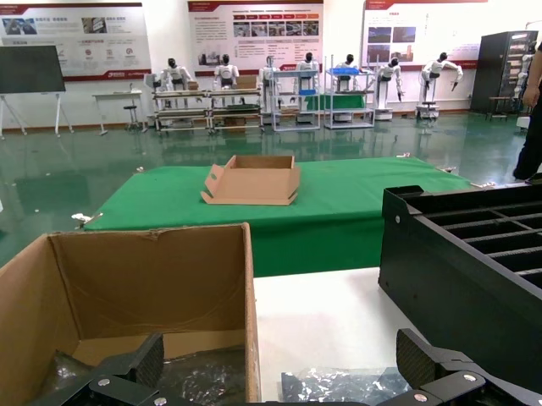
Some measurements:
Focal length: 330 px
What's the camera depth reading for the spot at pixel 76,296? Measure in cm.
43 centimetres
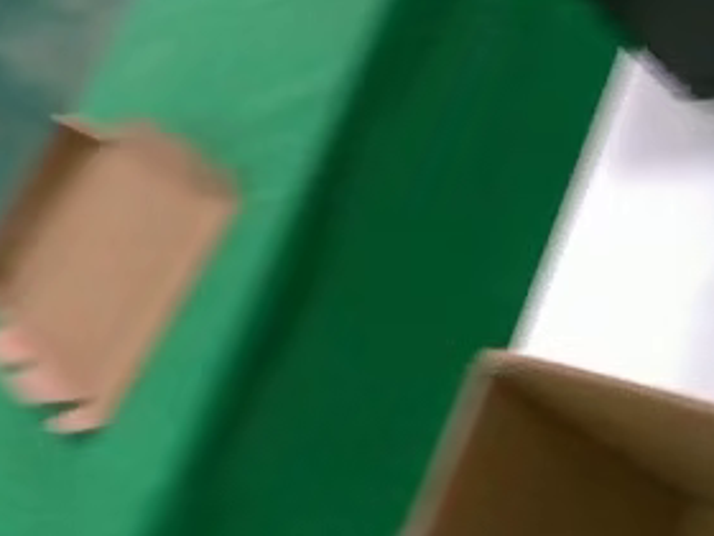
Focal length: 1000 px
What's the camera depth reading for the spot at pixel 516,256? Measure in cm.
101 centimetres
